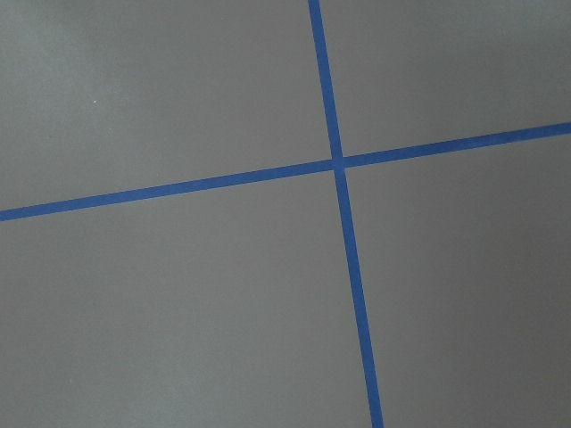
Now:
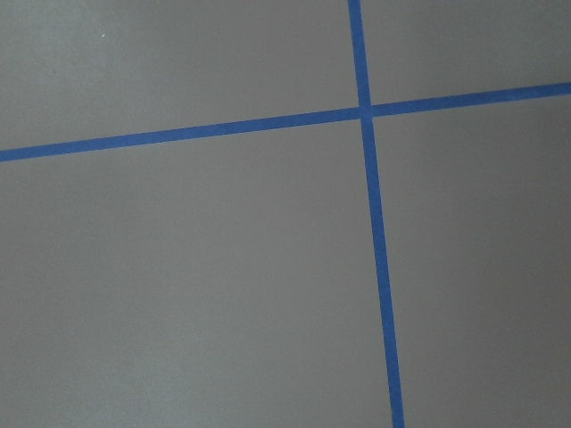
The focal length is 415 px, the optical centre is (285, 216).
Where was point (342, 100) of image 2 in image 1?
[316, 153]
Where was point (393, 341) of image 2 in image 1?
[374, 377]
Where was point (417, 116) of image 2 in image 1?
[385, 165]
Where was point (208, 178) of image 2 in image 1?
[195, 230]
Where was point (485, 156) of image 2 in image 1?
[451, 200]
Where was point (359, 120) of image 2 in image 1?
[332, 171]
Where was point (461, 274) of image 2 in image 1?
[435, 311]
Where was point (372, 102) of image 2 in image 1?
[344, 155]
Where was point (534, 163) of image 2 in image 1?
[497, 205]
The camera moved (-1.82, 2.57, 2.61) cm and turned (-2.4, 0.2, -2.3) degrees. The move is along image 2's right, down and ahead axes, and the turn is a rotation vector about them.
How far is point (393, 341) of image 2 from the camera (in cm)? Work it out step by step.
Same point in image 1: (374, 377)
Lens distortion: small
Corrected for the turn = (374, 377) rotated by (2.4, -0.2, 2.3) degrees = (365, 361)
Disparity in x = 365 - 393 = -28 px
Pixels from centre = 365 - 285 = 80 px
Depth = (focal length * move right - pixels from centre * move ahead) / disparity = (415 * (-1.82) - 80 * 2.61) / (-28) = (-755.3 - 208.8) / (-28) = -964.1 / (-28) = 34.4 cm
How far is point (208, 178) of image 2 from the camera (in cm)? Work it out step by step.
Same point in image 1: (195, 230)
Lens distortion: small
Corrected for the turn = (195, 230) rotated by (2.4, -0.2, 2.3) degrees = (193, 209)
Disparity in y = 209 - 178 = 31 px
Pixels from centre = 209 - 216 = -7 px
Depth = (focal length * move down - pixels from centre * move ahead) / disparity = (415 * 2.57 - (-7) * 2.61) / 31 = (1066.55 - (-18.27)) / 31 = 1084.82 / 31 = 35.0 cm
